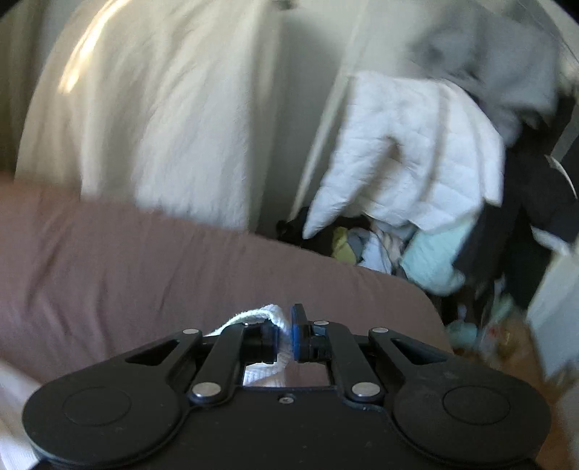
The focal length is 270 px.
If you measured straight from the cream sheet at (163, 109) to point (121, 424) with a ruler, what would you get in centimetres? Just the number.
Answer:
64.4
In this picture, how far from the camera is the bed at (145, 260) in centimetres? Just the number.
Answer:
36.9
Looking at this photo, what's the depth of the white quilted jacket at (416, 152) in centimetres? Just the number.
Answer:
60.5
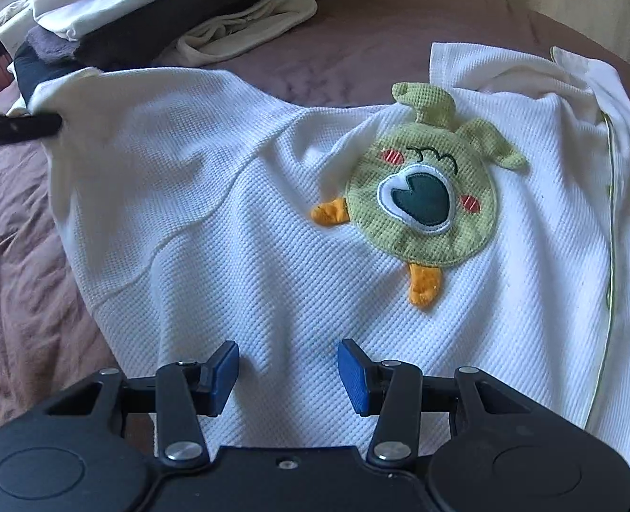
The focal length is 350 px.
If you measured straight from the brown bedspread at (21, 301) to point (82, 63) with a ruler, what would you get in centimetres? Just the number.
Answer:
21.8
In this picture, how far from the camera is the brown bedspread at (21, 301) in centimetres? Just the number.
Answer:
17.6
Looking at this photo, what's the depth of point (242, 268) in centimetres? Just the number.
Answer:
16.9
